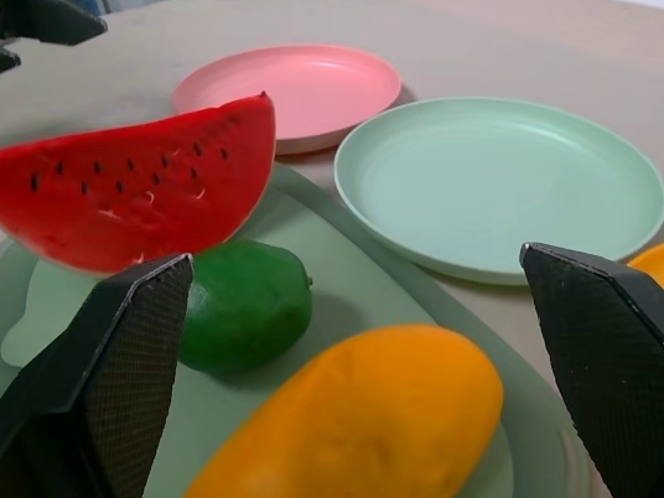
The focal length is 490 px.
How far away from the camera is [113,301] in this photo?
0.070 metres

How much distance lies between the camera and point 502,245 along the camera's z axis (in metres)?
0.241

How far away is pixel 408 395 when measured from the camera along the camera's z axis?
0.141m

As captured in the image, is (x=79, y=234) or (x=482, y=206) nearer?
(x=79, y=234)

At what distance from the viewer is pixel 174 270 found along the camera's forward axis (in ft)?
0.295

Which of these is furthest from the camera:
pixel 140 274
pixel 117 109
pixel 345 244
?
pixel 117 109

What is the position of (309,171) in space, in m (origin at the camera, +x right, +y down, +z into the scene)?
(-0.015, -0.050, 0.310)

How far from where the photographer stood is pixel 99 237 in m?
0.212

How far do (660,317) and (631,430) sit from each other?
17 mm

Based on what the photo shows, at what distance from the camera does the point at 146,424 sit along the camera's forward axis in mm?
75

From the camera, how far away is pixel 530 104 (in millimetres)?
329

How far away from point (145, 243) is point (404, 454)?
151 millimetres

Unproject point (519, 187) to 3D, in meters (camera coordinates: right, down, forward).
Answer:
(0.106, -0.035, 0.279)

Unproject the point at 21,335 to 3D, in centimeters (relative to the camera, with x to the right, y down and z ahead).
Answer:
(-13.9, 3.9, 21.3)

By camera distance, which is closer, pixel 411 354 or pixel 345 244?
pixel 411 354

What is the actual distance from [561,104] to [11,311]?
37.6cm

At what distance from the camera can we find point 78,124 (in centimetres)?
38.4

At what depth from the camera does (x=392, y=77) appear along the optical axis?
0.387 metres

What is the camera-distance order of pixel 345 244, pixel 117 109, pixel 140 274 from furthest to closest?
pixel 117 109 → pixel 345 244 → pixel 140 274

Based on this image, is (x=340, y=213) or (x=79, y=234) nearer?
(x=79, y=234)

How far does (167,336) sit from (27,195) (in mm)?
146

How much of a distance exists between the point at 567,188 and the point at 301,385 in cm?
20.2

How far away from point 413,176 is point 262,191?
0.093m
